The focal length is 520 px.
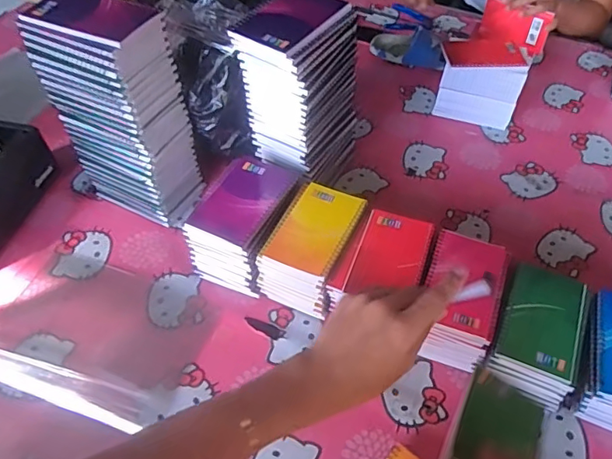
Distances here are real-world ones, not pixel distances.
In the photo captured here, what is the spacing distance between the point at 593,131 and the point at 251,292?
2.188ft

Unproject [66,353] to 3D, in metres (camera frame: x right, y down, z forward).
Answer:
(-0.286, 0.149, 0.678)

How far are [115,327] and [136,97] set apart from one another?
0.932 ft

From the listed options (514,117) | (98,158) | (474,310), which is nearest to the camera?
(474,310)

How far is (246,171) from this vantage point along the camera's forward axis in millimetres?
707

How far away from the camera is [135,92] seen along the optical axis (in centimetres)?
62.3

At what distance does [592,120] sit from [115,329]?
854mm

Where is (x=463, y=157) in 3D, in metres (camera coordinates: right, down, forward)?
(0.266, -0.121, 0.857)

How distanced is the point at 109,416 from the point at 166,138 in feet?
1.111

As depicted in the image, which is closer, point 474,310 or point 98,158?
point 474,310

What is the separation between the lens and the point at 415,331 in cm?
41.5

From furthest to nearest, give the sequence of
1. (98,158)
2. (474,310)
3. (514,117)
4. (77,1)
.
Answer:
(514,117), (98,158), (77,1), (474,310)

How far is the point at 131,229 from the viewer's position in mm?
791

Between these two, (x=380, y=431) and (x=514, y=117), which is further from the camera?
(x=514, y=117)

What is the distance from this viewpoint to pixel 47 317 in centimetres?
70.2

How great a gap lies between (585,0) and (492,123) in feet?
1.452

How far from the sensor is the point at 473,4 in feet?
4.144

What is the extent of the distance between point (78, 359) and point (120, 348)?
47mm

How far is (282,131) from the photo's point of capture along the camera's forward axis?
2.294ft

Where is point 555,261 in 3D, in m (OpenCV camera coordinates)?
(0.359, 0.047, 0.719)

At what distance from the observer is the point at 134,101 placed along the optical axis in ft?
2.059

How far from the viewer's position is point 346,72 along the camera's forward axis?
693 millimetres
